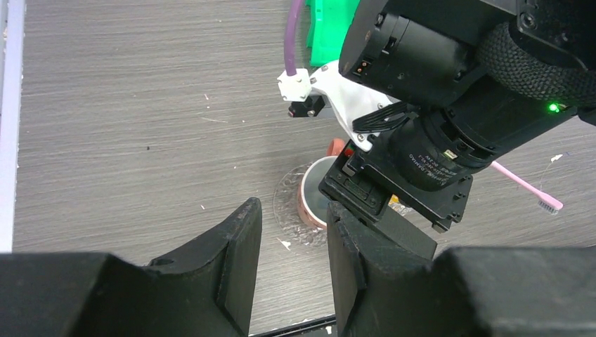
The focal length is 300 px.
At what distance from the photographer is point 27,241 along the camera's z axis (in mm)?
359

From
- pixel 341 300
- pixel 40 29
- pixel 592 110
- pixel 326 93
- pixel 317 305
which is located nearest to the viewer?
pixel 341 300

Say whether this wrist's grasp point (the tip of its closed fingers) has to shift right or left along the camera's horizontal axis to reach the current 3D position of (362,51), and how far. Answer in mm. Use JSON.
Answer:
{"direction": "right", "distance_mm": 30}

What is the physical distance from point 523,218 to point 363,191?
0.409 metres

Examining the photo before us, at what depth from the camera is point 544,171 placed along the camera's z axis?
51.2 cm

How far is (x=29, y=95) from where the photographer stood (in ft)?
1.349

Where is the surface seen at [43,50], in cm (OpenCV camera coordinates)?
(-36.7, -17.4, 43.4)

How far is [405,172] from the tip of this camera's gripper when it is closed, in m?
0.099

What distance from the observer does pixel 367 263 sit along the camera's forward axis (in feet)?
0.240

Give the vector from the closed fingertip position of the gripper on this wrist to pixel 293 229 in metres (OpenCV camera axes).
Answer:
(-0.003, 0.063, 0.265)

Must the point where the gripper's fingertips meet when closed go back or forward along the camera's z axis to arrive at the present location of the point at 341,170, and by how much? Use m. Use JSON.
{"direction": "forward", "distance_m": 0.074}

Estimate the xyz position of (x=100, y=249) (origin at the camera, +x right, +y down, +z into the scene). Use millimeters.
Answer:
(-242, 97, 369)

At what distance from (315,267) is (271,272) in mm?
58

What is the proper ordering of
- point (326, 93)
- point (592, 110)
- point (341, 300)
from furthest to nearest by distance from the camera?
point (326, 93) → point (592, 110) → point (341, 300)

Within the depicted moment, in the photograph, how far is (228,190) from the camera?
416 mm

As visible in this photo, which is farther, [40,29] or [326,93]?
[40,29]

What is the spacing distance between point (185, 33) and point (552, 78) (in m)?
0.493

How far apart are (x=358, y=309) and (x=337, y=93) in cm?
16.9

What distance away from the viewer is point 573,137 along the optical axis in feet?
1.791

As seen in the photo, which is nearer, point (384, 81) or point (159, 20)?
point (384, 81)

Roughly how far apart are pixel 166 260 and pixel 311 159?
1.251 feet

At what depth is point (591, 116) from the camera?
124 mm

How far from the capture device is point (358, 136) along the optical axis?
0.712 feet

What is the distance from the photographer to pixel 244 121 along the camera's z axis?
1.479 ft

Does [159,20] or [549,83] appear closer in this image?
[549,83]

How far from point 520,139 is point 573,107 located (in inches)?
1.20

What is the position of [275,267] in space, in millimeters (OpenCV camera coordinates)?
(-29, 127, 396)
